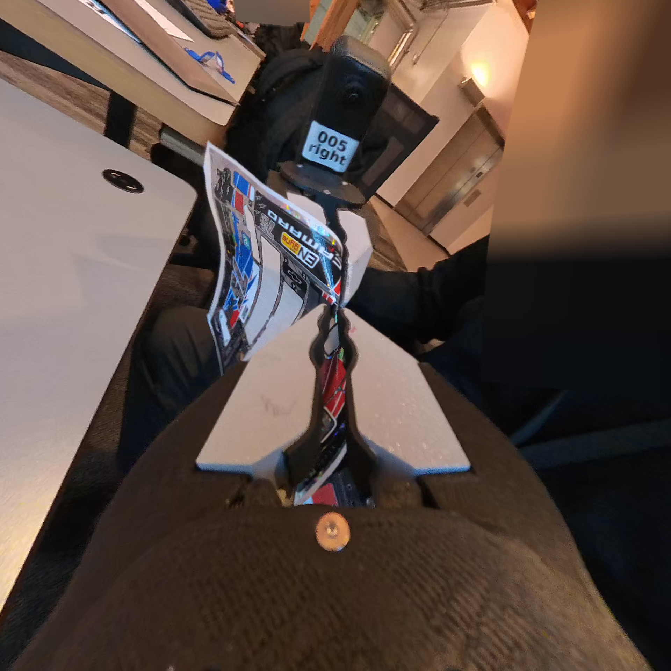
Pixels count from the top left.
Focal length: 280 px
Q: Let me know whether the sticker sheet at (268, 261) is farther from the camera than 5 inches.
A: yes
Q: Let me know whether point (55, 337) is farther from the camera than 4.2 inches.
A: yes
Q: Let me know whether the grey table at (65, 272) is farther from the camera than 5.3 inches.
A: yes
Q: Let me know whether the dark sleeve at (417, 290) is farther from the camera than 9 inches.
A: yes
Q: Let me know whether point (164, 142) is farther from the camera than 6 inches.
A: yes
Q: Let me know whether point (33, 589) is farther from the camera than 10 inches.
A: yes
Q: Is point (23, 22) further away from the camera than point (4, 410)?
A: yes
Q: Estimate the camera's range to point (2, 175). Tell me briefly.
A: Around 8.3 inches.
